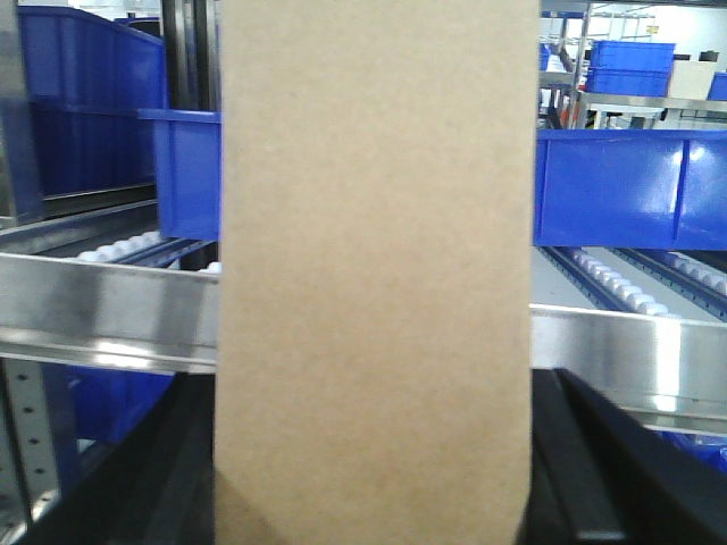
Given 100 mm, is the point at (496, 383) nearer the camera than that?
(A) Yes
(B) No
A
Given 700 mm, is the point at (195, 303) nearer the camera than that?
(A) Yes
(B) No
A
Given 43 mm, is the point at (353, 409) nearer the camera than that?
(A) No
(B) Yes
A
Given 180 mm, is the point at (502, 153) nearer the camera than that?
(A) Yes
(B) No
A
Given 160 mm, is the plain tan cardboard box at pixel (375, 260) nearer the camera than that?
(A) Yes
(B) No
A
